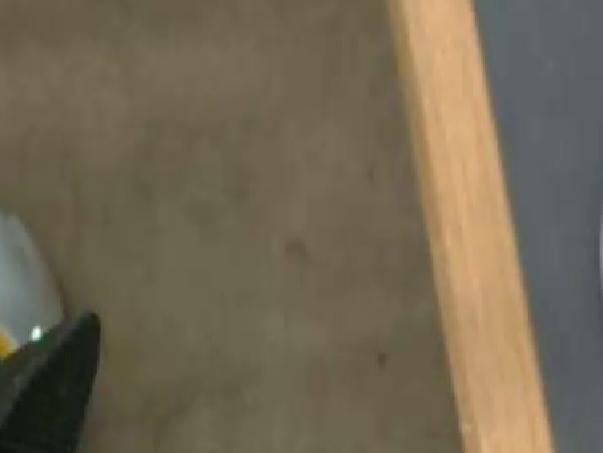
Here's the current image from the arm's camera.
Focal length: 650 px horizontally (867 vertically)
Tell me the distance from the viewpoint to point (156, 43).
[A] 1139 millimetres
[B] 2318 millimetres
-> [A]
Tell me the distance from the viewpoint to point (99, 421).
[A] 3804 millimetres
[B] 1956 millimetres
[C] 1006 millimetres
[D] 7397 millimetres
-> [C]
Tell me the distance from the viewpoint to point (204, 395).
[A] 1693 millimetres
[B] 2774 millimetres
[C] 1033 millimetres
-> [C]
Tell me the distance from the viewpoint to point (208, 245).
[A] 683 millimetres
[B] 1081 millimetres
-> [B]
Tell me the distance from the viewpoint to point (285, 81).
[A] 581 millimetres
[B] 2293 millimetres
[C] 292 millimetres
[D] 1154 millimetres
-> [D]
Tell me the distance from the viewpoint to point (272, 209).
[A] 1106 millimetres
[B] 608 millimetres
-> [A]
